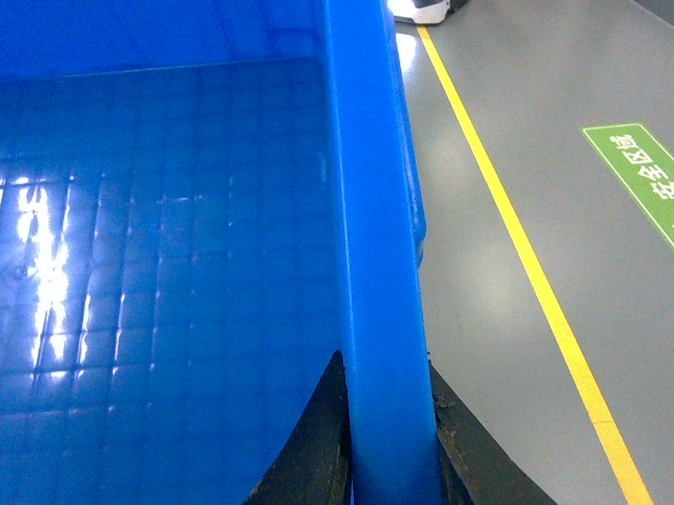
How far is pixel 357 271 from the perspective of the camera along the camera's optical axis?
0.273ft

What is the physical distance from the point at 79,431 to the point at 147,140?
184mm

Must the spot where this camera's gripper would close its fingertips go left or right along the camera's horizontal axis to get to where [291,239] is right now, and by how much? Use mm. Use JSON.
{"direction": "left", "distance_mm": 41}

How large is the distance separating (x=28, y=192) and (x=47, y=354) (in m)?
0.111

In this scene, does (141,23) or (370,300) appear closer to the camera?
(370,300)

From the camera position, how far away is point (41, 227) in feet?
0.876

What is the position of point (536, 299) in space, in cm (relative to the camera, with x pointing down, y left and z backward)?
(12.7, -61.9, -132.5)

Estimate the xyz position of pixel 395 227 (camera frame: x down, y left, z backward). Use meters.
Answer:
(-0.007, -0.011, -0.086)

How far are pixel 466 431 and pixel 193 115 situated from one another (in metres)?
0.280

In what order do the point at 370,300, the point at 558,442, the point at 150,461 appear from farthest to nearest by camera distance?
the point at 558,442
the point at 150,461
the point at 370,300

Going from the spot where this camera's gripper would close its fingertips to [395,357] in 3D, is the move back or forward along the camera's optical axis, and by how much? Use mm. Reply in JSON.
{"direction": "back", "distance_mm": 23}

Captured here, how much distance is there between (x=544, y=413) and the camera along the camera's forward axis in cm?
113.1

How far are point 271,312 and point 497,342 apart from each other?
113.2cm

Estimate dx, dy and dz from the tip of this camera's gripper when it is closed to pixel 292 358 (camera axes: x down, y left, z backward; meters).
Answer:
(0.033, 0.038, -0.135)

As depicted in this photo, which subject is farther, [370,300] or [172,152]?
[172,152]

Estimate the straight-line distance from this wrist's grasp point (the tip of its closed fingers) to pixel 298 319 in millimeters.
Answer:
146

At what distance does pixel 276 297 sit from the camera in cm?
24.7

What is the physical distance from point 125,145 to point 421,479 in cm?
28.8

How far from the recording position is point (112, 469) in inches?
8.65

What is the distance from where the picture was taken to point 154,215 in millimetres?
266

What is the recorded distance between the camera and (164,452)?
0.727 ft

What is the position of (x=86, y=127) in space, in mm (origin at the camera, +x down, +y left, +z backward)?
(-91, 176, -286)

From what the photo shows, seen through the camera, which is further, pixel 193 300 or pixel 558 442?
pixel 558 442

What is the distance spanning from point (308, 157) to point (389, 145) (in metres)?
0.192

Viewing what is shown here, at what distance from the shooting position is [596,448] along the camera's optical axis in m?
1.084

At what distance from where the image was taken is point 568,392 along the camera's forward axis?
3.802ft

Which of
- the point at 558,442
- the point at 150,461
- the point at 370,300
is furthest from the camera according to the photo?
the point at 558,442
